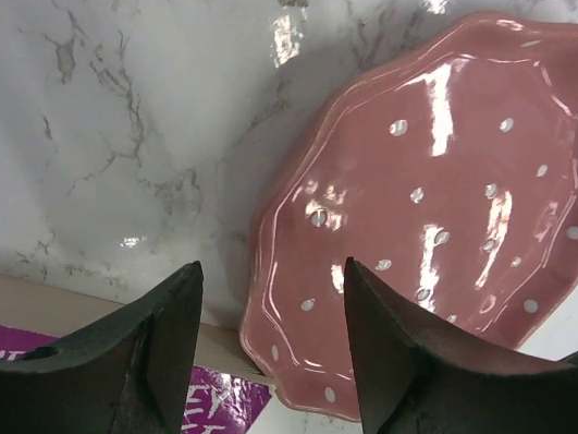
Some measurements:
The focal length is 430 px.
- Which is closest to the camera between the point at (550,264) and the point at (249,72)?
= point at (249,72)
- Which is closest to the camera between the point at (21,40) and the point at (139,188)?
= point at (21,40)
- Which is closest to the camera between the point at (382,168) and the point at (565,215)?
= point at (382,168)
